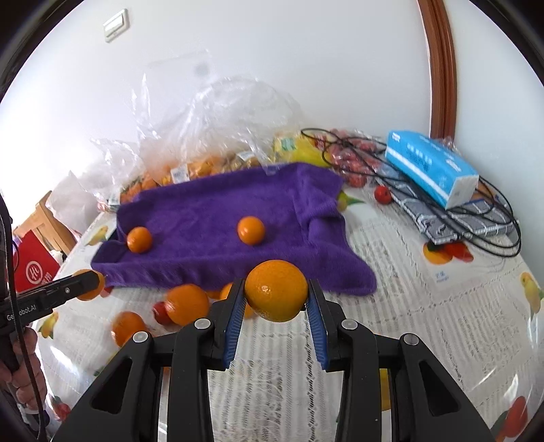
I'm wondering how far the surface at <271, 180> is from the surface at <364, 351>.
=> About 0.312 meters.
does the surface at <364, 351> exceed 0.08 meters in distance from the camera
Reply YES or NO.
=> NO
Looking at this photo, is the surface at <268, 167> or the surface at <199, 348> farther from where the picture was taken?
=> That would be the surface at <268, 167>.
